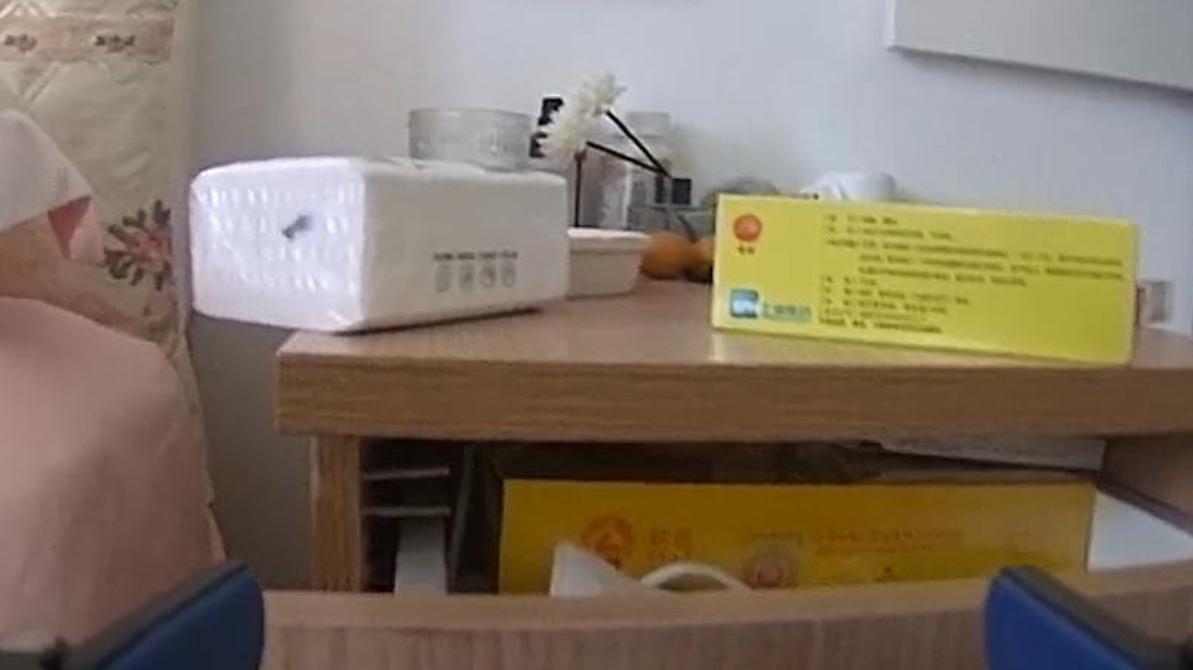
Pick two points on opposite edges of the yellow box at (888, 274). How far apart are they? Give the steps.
Real span: about 15.7 cm
Endpoints: (716, 261), (1135, 293)
Apparent span = sqrt((1135 - 716)^2 + (293 - 261)^2) = 420 px
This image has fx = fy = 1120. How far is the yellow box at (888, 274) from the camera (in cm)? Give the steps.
Distance from the camera = focal length * real span / apparent span = 1120 * 15.7 / 420 = 41.9 cm
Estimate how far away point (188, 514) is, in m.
0.500
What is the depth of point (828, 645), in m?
0.207
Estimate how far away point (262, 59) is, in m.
0.723
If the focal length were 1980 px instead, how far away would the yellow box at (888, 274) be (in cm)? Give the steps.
Distance from the camera = focal length * real span / apparent span = 1980 * 15.7 / 420 = 74.0 cm
